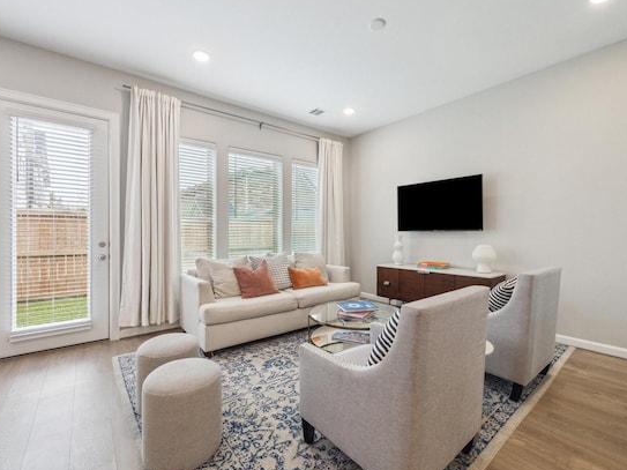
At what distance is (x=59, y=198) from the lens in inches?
109

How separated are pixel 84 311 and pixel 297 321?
7.05ft

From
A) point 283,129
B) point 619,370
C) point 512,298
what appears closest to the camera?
point 512,298

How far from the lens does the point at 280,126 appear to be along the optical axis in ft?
14.2

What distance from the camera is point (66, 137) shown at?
9.28ft

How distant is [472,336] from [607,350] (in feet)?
8.52

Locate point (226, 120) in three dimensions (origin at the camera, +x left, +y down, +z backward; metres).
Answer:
(1.15, -1.52, -3.82)

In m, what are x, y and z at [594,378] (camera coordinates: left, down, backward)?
(-2.20, 1.12, -2.24)

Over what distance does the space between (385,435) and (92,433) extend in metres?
1.67

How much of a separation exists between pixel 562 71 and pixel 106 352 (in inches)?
208

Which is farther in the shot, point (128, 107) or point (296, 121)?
point (296, 121)

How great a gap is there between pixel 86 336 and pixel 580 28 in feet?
17.5

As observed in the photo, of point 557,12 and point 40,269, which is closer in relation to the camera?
point 557,12

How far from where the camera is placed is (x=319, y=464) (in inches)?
55.6

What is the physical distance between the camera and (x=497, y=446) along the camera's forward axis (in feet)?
5.02

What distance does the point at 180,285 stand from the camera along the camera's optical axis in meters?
3.32

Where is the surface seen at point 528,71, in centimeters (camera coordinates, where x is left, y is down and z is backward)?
(-230, -176, -305)

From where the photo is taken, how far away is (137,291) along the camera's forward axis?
3.07 meters

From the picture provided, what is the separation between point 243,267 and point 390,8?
2.78 m

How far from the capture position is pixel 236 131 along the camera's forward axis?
3907 mm

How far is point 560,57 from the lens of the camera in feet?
9.22

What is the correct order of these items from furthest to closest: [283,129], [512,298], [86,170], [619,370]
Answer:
1. [283,129]
2. [86,170]
3. [619,370]
4. [512,298]

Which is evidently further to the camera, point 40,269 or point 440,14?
point 40,269
